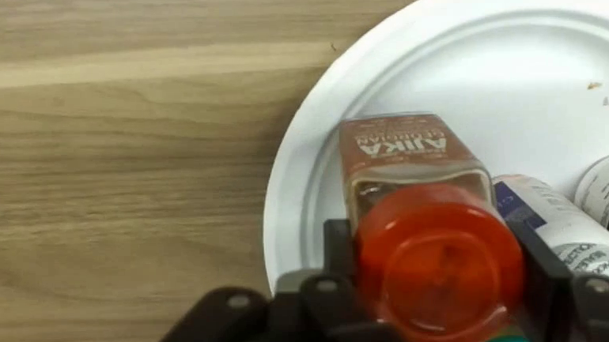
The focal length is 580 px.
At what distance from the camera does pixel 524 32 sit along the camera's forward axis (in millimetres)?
239

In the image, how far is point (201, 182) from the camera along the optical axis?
26.6 cm

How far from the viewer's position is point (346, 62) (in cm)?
22.7

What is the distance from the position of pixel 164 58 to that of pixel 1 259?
0.408 feet

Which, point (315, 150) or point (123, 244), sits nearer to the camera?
point (315, 150)

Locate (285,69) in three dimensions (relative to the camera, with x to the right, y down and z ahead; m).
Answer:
(-0.008, -0.044, 0.251)

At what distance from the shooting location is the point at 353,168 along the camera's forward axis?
0.18 meters

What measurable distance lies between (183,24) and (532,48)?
148 mm

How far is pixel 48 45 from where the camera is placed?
24.7 cm

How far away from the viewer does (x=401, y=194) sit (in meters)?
0.15

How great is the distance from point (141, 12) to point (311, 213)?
0.363 feet

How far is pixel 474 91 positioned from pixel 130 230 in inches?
6.63

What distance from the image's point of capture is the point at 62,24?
0.801ft

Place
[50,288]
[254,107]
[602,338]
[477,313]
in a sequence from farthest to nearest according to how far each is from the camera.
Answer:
[50,288] > [254,107] > [477,313] > [602,338]

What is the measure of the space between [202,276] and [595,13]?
207mm

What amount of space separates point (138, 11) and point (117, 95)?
3.7 cm

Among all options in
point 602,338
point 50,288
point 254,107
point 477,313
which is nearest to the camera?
point 602,338

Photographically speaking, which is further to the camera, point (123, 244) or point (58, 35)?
point (123, 244)

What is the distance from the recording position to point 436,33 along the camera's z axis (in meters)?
0.23

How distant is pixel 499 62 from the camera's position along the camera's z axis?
0.25m

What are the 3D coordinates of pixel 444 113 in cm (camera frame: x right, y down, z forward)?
(6.2, -2.6, 25.5)

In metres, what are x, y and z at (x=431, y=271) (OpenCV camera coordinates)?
(0.032, 0.025, 0.143)

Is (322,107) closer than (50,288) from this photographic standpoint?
Yes
